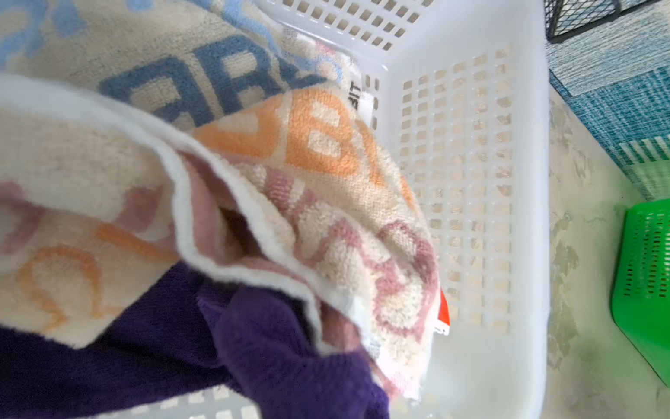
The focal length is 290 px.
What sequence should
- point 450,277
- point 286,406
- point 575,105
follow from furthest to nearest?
point 575,105 > point 450,277 > point 286,406

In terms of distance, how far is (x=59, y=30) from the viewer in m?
0.11

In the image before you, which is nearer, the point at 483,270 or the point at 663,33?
the point at 483,270

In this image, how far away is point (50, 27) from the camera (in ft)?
0.37

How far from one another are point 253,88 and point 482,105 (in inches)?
5.69

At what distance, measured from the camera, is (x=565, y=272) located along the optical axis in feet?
1.29

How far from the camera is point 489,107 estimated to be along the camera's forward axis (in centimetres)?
18.5

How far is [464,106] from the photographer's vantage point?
0.20 m

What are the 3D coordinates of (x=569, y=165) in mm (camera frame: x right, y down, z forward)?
(323, -58, 408)

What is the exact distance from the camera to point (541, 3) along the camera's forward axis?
0.17m

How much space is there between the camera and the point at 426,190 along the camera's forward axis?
0.21m

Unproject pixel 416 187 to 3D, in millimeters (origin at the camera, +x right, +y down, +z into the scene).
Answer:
(60, -16, 217)

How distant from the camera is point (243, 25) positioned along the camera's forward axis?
0.15m

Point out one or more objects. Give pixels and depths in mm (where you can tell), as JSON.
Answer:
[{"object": "purple towel", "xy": [287, 356]}, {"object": "lettered towel", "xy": [313, 135], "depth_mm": 131}]

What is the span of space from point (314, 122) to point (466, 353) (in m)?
0.15

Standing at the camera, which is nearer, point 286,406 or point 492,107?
point 286,406

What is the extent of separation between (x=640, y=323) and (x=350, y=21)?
20.98 inches

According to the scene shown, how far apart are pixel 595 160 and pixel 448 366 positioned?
448 mm
